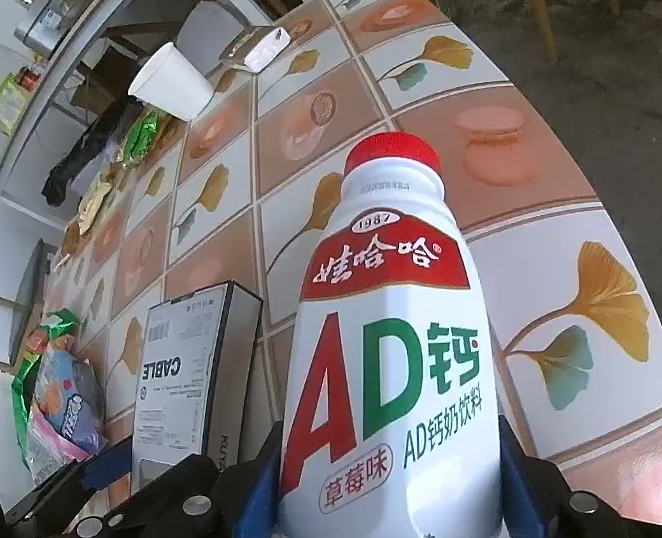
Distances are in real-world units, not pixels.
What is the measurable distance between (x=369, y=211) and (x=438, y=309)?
4.1cm

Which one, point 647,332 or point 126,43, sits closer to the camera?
point 647,332

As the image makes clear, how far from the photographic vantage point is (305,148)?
0.824 feet

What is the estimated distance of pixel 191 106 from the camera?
0.406 meters

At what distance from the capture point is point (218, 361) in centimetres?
17.1

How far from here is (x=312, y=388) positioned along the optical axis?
9.6 centimetres

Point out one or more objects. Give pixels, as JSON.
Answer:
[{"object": "metal shelf", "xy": [73, 39]}]

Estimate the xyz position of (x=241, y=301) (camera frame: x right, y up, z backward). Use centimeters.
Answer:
(-4.5, -1.5, -19.3)

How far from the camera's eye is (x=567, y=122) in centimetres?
67.7

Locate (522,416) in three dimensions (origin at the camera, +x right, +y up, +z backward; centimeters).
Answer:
(6.4, -4.9, -11.4)

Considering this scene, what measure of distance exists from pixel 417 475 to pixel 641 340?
106mm

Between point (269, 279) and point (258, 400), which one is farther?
point (269, 279)

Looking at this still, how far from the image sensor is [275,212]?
0.237m

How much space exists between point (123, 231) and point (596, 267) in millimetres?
436

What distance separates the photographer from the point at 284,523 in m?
0.085

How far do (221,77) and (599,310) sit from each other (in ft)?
1.523

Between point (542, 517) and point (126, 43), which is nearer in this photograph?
point (542, 517)

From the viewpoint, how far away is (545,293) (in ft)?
0.433
